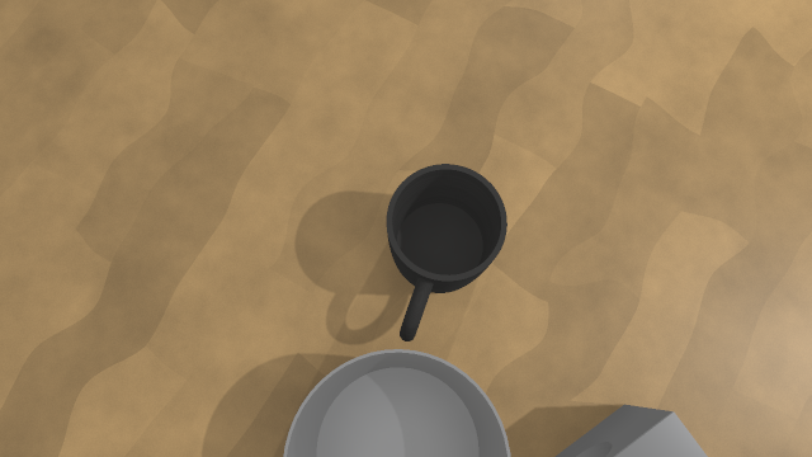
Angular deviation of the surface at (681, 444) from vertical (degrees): 90°
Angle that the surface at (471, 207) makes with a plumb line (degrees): 4°
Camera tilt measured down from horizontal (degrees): 76°
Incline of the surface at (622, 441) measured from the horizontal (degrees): 89°
